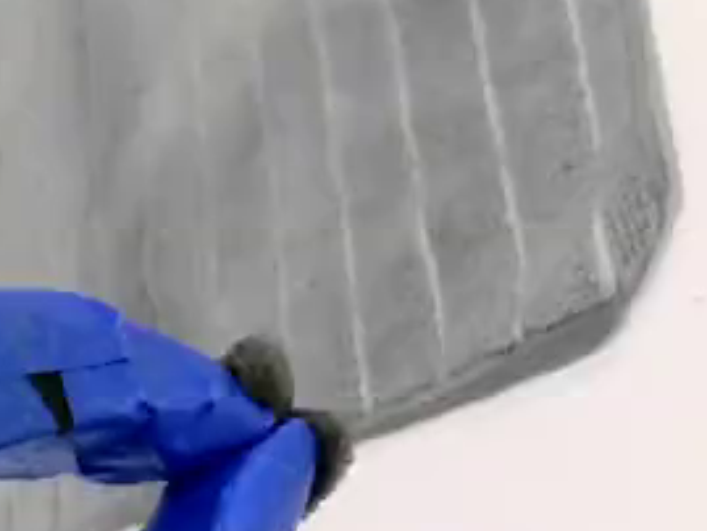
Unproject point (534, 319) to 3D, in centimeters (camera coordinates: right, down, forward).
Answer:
(3.9, 1.1, 25.1)

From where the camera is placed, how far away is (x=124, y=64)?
0.369m

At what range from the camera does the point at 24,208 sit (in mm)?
391

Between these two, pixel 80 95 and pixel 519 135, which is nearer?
pixel 519 135

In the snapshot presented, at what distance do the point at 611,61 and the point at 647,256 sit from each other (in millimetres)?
44

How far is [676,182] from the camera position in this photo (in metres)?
0.239

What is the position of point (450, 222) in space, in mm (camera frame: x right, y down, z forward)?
(22, -10, 272)

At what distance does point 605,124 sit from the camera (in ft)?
0.823

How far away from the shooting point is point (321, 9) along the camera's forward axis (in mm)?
314

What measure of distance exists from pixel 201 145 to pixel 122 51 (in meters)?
0.057

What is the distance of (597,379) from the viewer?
243 mm

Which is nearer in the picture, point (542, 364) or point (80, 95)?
point (542, 364)

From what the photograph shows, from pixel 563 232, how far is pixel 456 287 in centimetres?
2.9

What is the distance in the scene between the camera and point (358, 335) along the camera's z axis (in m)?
0.282

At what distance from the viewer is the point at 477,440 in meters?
0.259

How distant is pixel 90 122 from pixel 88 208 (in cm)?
2.9

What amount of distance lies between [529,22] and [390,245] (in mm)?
60

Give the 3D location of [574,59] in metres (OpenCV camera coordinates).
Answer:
(0.048, -0.045, 0.259)

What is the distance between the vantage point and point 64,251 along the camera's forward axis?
1.218 ft

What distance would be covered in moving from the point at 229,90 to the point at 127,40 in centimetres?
5.7
